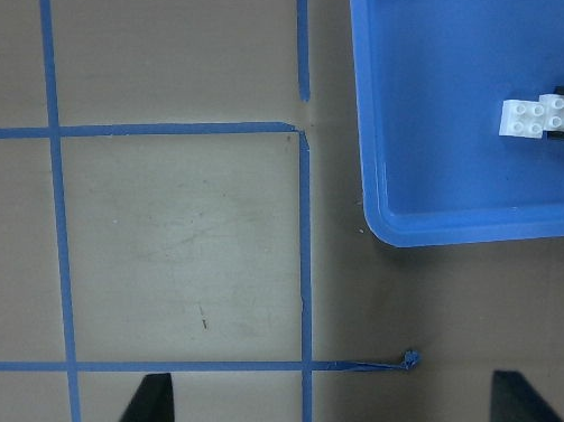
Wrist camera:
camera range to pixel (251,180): 50 centimeters
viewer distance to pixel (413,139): 48 centimeters
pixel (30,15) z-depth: 48 centimeters
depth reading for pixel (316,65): 47 centimeters
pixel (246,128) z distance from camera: 49 centimeters
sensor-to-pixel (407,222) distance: 49 centimeters
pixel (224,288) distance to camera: 52 centimeters
